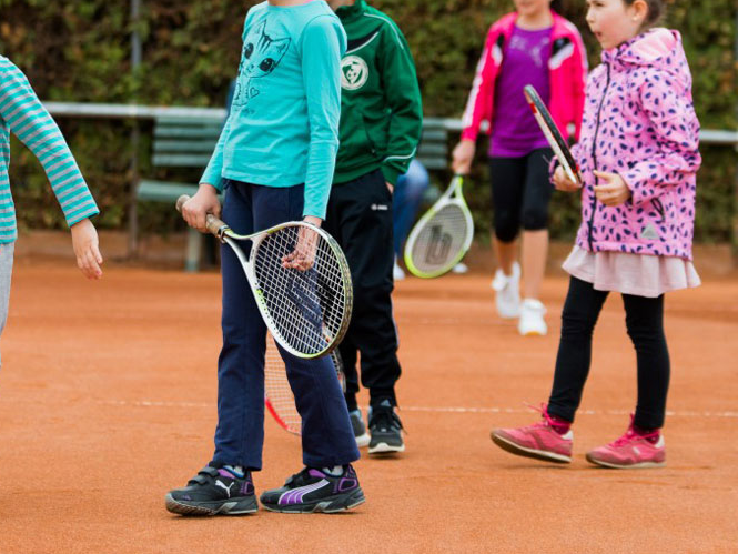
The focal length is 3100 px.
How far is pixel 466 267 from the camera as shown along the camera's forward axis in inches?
870

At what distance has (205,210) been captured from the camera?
8.19 m

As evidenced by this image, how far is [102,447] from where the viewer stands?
9945 millimetres

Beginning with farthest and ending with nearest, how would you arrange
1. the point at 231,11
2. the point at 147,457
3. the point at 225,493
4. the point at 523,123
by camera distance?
the point at 231,11 > the point at 523,123 > the point at 147,457 > the point at 225,493

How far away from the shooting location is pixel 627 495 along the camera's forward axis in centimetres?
900

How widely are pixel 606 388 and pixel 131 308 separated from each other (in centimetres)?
489

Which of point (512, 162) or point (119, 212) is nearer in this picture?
point (512, 162)

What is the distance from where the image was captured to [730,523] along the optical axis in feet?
27.4

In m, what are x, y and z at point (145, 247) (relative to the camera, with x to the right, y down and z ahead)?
(-1.59, -0.21, 22.07)

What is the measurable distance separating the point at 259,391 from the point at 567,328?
190 cm

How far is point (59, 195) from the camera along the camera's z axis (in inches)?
324

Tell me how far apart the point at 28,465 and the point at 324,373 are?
4.78 ft

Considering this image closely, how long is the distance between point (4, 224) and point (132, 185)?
1374cm

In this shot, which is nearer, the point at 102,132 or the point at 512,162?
the point at 512,162

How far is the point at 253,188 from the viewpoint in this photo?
8160 millimetres

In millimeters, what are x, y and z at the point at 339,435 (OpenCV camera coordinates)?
(-80, 424, 8298)

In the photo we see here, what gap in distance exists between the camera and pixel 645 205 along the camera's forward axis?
31.6ft

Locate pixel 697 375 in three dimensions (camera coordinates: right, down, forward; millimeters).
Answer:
(1450, 436, 13712)

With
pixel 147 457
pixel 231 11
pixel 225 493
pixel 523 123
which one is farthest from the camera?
pixel 231 11

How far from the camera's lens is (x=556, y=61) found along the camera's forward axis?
14.9m

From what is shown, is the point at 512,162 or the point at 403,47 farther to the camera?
the point at 512,162

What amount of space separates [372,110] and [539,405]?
1.53m

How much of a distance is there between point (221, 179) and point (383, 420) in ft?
6.09
